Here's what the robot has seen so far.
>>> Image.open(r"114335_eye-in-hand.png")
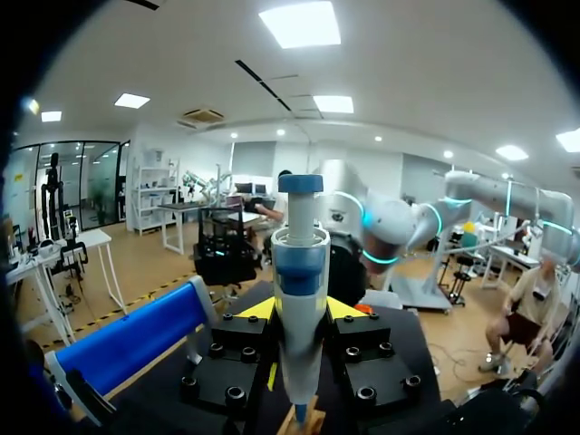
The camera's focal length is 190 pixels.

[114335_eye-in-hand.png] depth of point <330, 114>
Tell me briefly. Looks like 3.24 m.
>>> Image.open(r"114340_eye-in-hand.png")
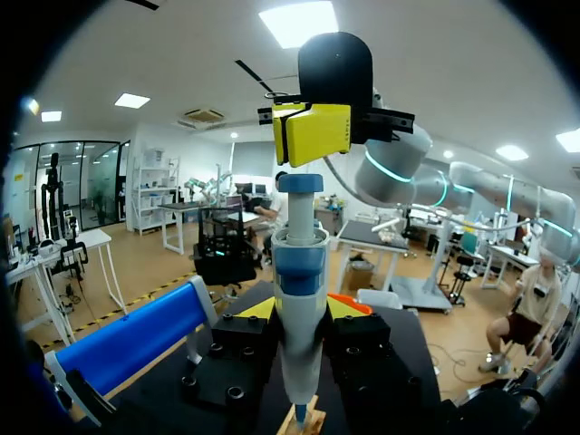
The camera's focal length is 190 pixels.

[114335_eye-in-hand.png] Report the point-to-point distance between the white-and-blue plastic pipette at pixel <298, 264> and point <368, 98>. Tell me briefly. They're about 3.09 m apart.
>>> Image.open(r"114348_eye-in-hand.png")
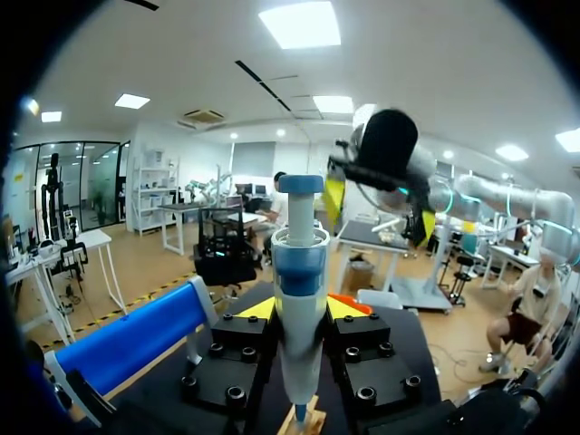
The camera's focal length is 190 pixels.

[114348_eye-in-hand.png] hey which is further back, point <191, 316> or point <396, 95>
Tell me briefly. It's point <396, 95>.
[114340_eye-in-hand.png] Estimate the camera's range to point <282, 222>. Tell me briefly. About 2.59 m from the camera.
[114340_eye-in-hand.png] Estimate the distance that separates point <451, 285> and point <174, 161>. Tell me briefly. Close to 6.59 m.
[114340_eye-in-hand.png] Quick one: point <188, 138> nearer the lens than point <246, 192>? yes
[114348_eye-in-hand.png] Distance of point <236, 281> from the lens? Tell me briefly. Its depth is about 1.39 m.
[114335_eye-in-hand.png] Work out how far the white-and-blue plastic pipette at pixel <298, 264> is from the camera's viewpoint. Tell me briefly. Approximately 0.08 m.
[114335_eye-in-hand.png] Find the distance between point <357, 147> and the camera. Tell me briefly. That's 4.85 m.
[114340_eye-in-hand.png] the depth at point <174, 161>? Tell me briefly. 4.10 m, roughly.
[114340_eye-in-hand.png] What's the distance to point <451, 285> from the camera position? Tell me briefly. Roughly 2.28 m.
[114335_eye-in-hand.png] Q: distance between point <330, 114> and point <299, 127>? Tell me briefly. Close to 0.95 m.
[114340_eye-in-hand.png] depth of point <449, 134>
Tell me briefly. Estimated at 2.48 m.
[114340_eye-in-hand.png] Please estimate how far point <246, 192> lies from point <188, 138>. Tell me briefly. Estimated: 2.53 m.
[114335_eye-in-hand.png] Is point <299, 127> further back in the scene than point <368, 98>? yes
